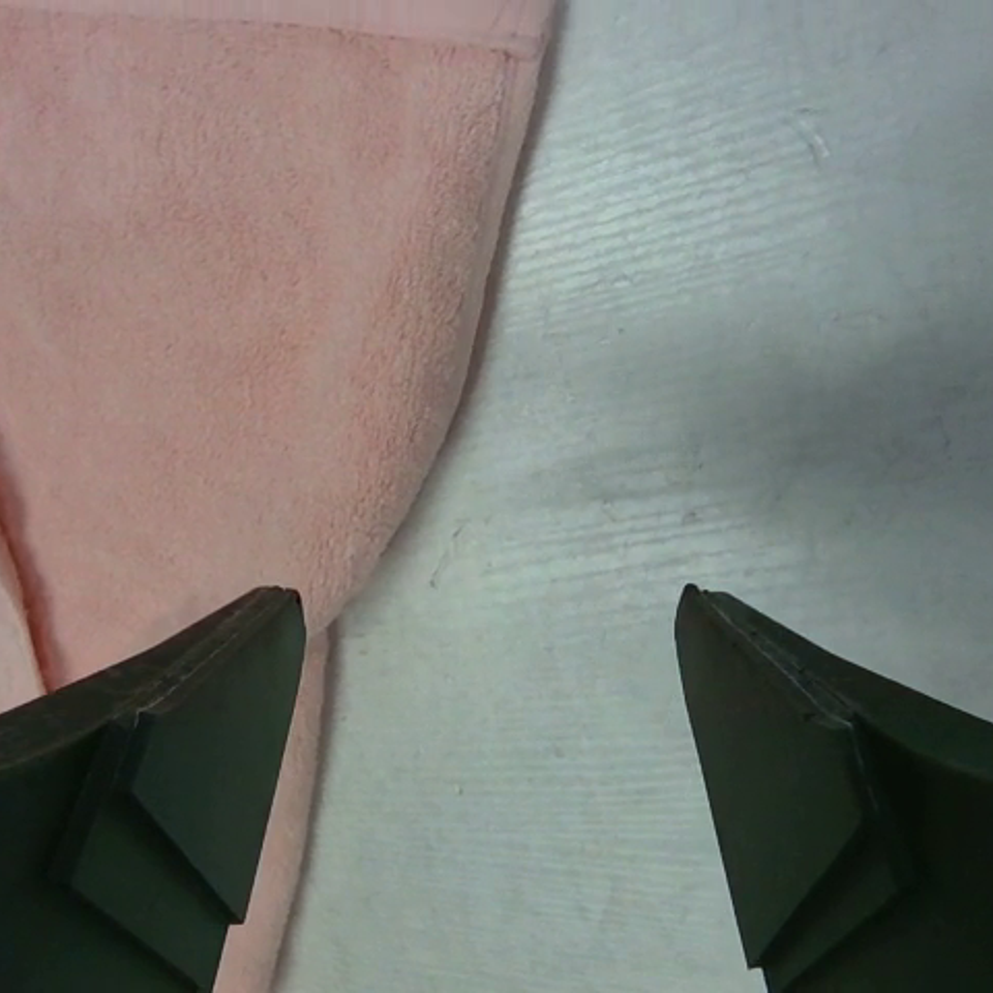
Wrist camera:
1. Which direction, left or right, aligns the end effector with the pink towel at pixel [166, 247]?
left
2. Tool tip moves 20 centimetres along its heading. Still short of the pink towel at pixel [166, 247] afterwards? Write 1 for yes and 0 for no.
0
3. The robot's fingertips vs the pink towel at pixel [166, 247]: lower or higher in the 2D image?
lower
